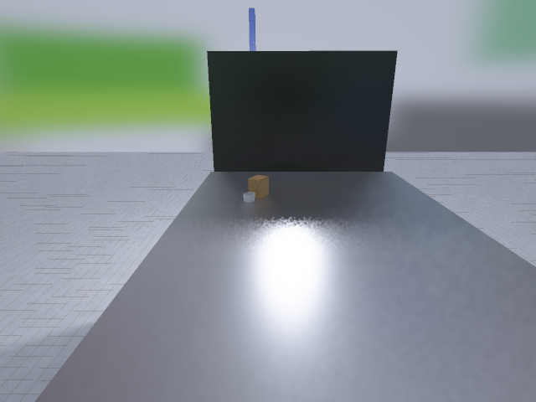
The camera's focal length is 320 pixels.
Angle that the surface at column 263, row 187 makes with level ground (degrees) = 90
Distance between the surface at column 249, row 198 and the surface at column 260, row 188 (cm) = 5
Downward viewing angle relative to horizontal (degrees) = 19
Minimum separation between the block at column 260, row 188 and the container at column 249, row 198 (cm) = 1
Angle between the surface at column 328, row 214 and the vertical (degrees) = 90
